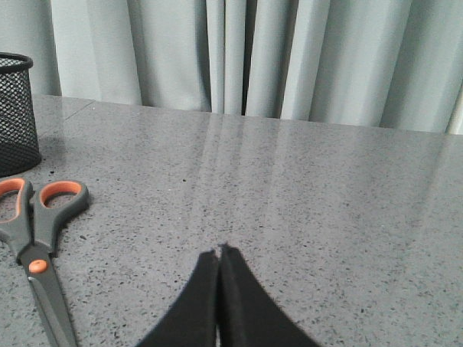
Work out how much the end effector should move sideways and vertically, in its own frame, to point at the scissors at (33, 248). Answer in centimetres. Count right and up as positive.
(-12, -6)

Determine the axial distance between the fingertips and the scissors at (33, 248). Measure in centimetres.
11

